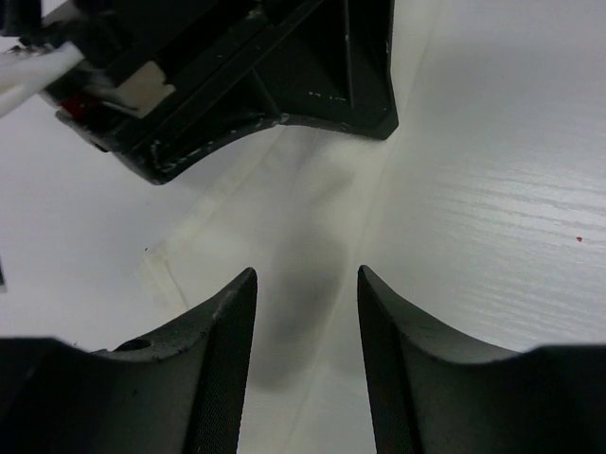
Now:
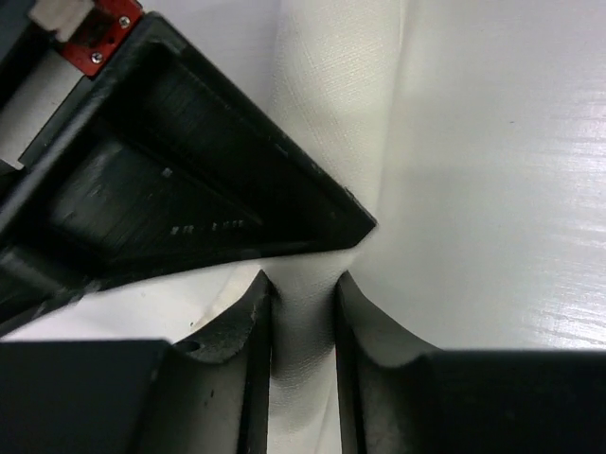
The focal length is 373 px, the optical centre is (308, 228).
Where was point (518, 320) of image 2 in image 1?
[494, 218]
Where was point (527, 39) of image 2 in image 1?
[518, 25]
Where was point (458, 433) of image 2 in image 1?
on the gripper
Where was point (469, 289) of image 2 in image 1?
[460, 196]
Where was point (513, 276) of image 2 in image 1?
[493, 186]
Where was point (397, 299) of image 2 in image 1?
[402, 204]
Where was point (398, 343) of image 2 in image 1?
on the gripper
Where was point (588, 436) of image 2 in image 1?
on the gripper
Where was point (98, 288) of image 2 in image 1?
moved
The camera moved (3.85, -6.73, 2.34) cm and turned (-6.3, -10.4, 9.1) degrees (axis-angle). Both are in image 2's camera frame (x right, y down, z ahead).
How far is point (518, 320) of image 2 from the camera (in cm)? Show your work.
In image 1: (494, 218)
Lens distortion: small
With the camera's turn undone = (494, 218) rotated by (6.3, 10.4, -9.1) degrees = (583, 134)
Shift in y = 134 - 320 = -186 px
Pixels from centre = 134 - 228 = -94 px
Depth = (focal length × move down - pixels from centre × move ahead) / shift = (373 × (-6.73) - (-94) × 2.34) / (-186) = (-2510.29 - (-219.96)) / (-186) = -2290.33 / (-186) = 12.3 cm
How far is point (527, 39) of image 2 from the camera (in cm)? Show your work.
In image 1: (518, 25)
Lens distortion: small
With the camera's turn undone = (518, 25) rotated by (6.3, 10.4, -9.1) degrees = (593, -108)
Shift in y = -108 - 39 = -147 px
Pixels from centre = -108 - 228 = -336 px
Depth = (focal length × move down - pixels from centre × move ahead) / shift = (373 × (-6.73) - (-336) × 2.34) / (-147) = (-2510.29 - (-786.24)) / (-147) = -1724.05 / (-147) = 11.7 cm
